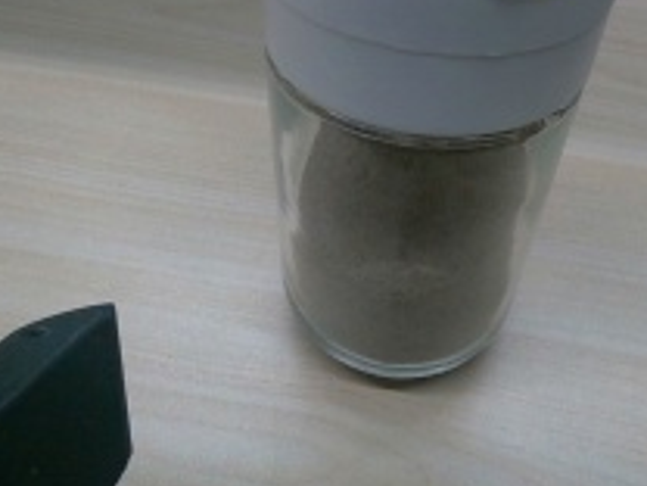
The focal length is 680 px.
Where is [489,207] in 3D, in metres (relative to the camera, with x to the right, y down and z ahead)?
(0.030, -0.006, 0.121)

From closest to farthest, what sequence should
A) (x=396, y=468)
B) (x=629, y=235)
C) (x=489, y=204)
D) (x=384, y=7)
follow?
(x=384, y=7), (x=489, y=204), (x=396, y=468), (x=629, y=235)

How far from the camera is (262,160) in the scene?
0.226 metres

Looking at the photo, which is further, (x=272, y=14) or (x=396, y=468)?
(x=396, y=468)

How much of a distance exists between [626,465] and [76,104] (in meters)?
0.208

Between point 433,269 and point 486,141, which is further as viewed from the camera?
point 433,269

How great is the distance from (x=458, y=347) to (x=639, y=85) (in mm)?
163

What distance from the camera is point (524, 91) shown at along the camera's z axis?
3.98 inches

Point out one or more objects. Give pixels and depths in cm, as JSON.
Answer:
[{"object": "white-capped spice shaker", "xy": [430, 141], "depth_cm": 10.8}]

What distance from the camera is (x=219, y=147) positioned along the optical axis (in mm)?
229

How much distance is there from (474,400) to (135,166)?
130mm

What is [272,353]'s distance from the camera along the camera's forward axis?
17.4 centimetres

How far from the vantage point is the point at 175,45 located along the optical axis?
0.272 metres

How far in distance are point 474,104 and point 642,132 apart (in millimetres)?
164

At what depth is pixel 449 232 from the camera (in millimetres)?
123

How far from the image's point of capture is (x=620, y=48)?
0.274 m

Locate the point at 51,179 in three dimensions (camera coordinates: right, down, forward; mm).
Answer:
(-83, -19, 218)

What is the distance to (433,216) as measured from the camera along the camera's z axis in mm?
121
